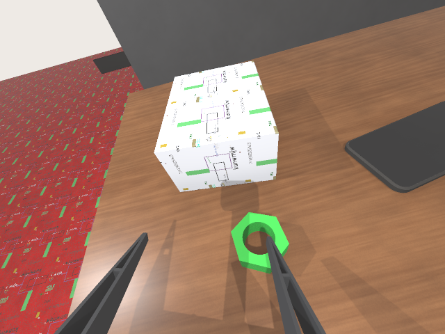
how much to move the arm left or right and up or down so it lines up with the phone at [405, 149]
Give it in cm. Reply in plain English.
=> 18.6 centimeters right and 3.4 centimeters up to line up with the phone at [405, 149].
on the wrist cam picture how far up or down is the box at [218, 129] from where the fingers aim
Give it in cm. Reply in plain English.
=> It's 5.6 centimeters up.
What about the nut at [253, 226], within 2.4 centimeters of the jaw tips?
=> nope
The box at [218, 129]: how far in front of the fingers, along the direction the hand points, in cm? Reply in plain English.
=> Something like 6.8 centimeters.
